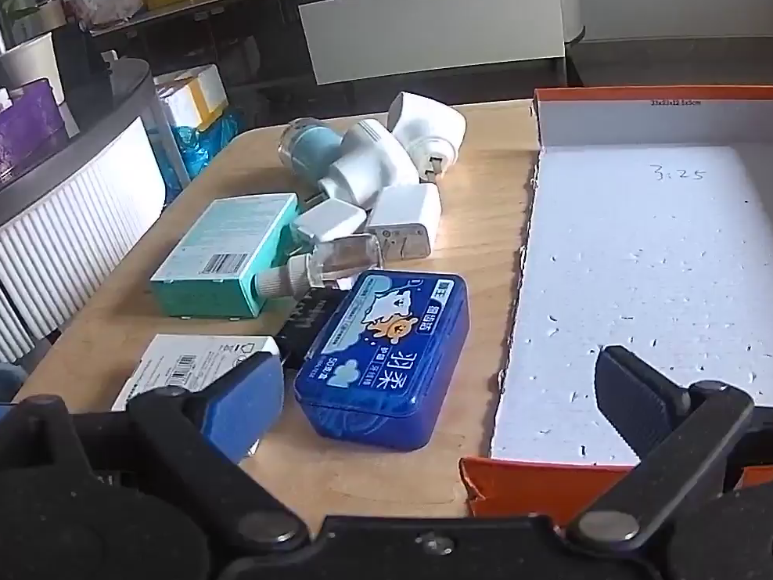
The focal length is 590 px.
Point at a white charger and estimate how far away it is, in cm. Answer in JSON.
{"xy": [405, 214], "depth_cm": 35.0}
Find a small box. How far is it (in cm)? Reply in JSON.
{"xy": [206, 278], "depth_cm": 30.6}
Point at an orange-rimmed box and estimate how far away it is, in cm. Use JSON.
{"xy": [723, 232], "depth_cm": 32.0}
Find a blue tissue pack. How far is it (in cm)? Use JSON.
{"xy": [375, 377], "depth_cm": 22.4}
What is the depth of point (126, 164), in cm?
71.1
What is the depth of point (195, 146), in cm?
129.7
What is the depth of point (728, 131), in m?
0.399
